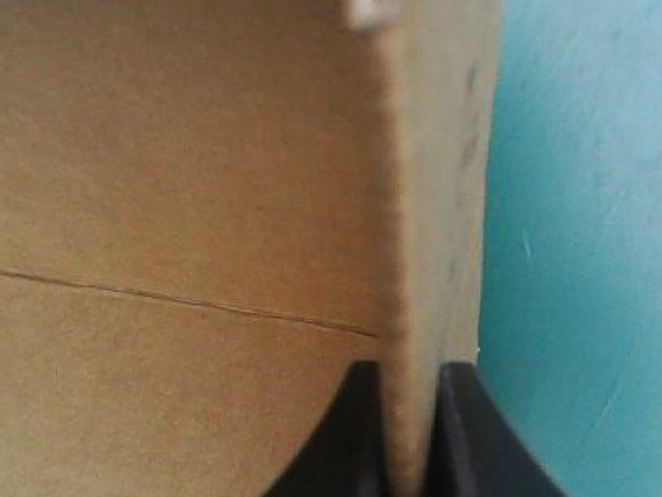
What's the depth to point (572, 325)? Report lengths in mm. 261 mm.
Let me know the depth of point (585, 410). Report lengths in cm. 26 cm.
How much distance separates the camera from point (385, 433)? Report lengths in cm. 10 cm.
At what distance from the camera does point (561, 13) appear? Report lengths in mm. 262 mm.
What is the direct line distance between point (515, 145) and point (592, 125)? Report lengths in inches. 1 in.
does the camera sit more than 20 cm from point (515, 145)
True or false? True.
